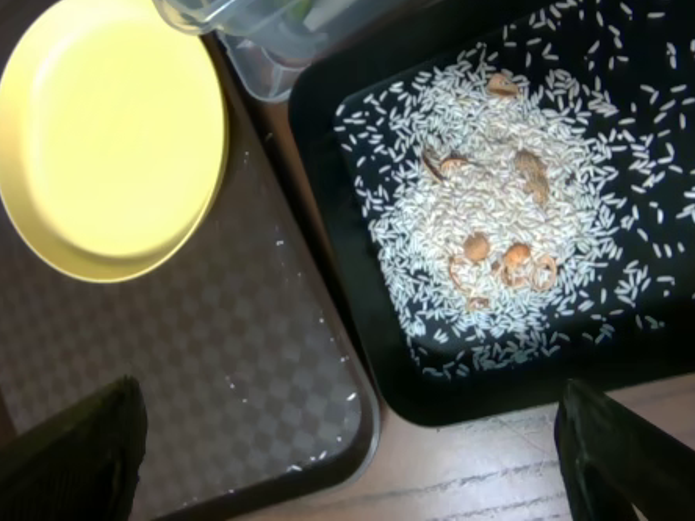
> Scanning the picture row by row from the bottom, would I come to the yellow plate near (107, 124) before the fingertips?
no
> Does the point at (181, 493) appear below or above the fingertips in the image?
below
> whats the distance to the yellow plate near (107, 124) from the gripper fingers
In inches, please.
roughly 12.3 inches
